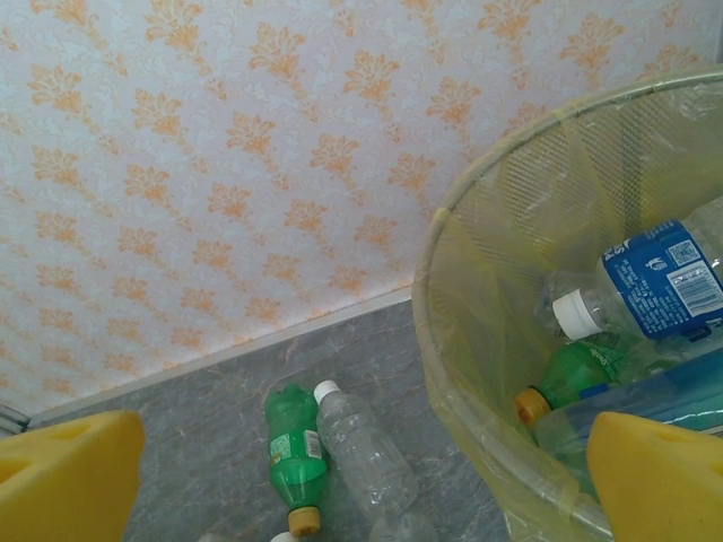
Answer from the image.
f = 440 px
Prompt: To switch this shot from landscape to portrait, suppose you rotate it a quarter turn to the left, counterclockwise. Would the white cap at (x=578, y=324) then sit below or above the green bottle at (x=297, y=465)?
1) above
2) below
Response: 1)

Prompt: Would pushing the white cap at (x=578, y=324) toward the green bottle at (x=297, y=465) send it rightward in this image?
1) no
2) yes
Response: 1)

